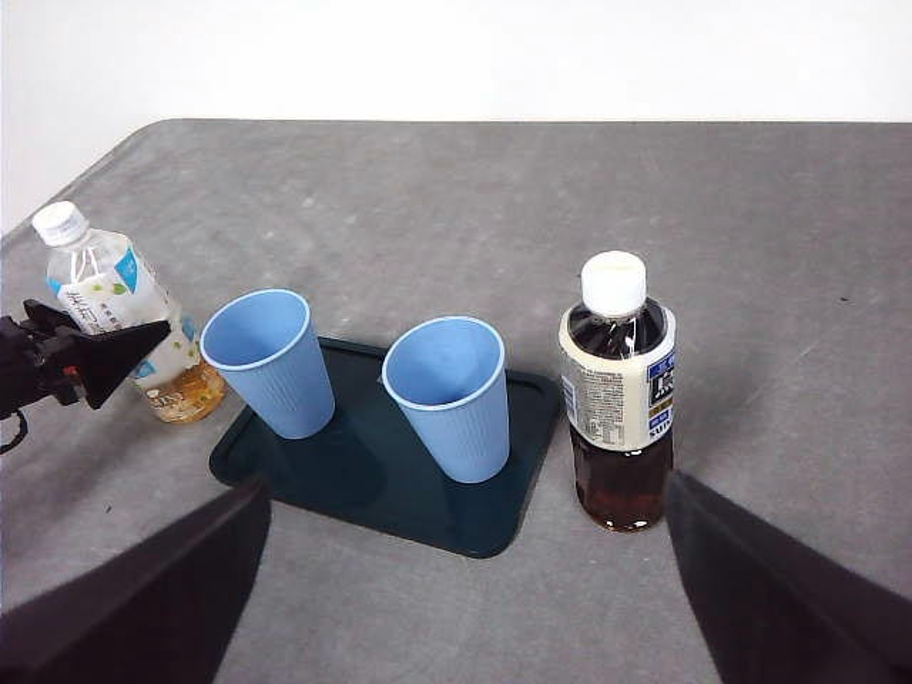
Query: Suppose the picture is rotated 360 degrees. Which side of the gripper would the bottle at (103, 281) then be on, right or left?
Result: left
Query: Seen from the wrist camera, if the arm fetches the bottle at (103, 281) and brings it back to the gripper's starting point, is the trip out a move to the left?
Result: yes
